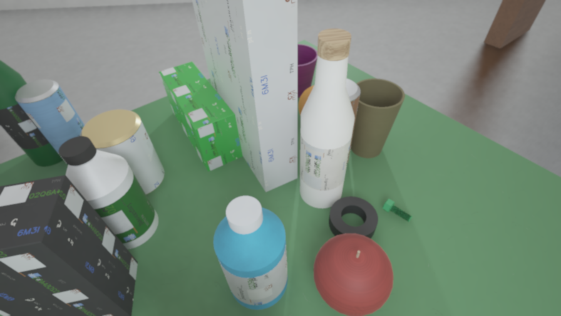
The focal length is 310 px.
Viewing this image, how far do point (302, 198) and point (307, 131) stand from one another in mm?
131

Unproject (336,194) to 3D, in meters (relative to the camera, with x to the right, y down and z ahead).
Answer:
(0.075, 0.049, 0.417)

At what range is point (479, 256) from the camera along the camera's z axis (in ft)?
1.228

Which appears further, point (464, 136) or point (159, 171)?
point (464, 136)

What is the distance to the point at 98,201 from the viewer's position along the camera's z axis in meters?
0.327

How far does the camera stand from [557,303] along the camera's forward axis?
33.5 cm

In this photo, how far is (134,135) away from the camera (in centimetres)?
39.3

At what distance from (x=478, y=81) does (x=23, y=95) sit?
1.980 meters

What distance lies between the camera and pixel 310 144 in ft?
1.155

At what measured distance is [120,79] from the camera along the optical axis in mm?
1883

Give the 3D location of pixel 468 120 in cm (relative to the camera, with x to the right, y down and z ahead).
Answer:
(90.8, -18.0, 150.6)

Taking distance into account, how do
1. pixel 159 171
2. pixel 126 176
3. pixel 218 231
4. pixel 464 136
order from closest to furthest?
1. pixel 218 231
2. pixel 126 176
3. pixel 159 171
4. pixel 464 136

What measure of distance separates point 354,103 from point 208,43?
215 millimetres

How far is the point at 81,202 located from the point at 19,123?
0.879ft

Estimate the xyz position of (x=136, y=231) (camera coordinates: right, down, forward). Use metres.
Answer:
(-0.177, 0.090, 0.384)

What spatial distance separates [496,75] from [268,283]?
2.001m

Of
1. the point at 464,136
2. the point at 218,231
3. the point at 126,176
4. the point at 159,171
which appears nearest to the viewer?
the point at 218,231

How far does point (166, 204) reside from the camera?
0.445m

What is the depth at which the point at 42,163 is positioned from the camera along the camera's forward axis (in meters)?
0.501

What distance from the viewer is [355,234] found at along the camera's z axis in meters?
0.329

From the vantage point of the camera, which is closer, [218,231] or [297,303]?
[218,231]

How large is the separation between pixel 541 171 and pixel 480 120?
1.210 metres
